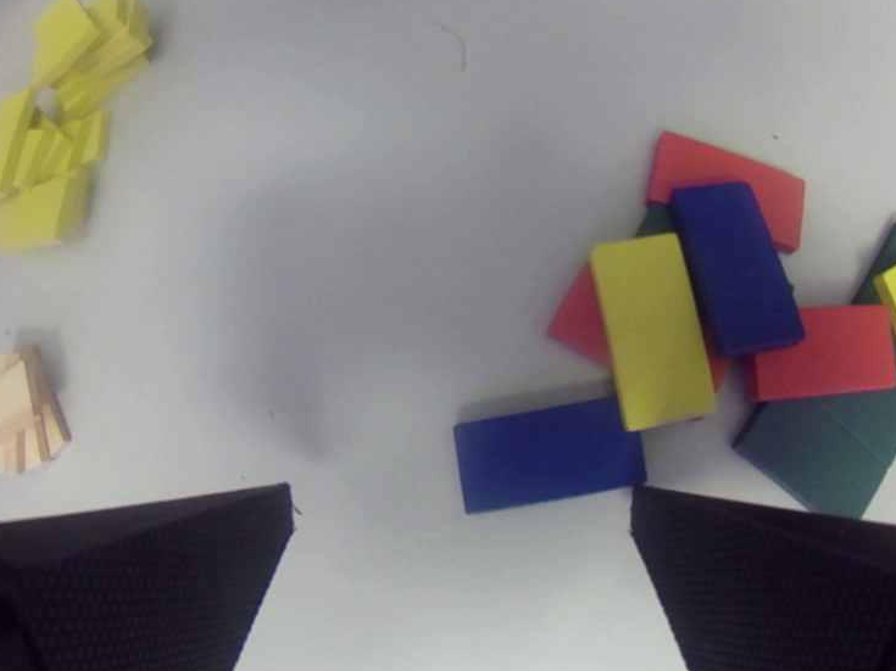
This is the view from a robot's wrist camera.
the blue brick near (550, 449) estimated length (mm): 42
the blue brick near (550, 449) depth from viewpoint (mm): 123
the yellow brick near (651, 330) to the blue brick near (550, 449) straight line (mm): 35
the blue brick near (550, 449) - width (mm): 21
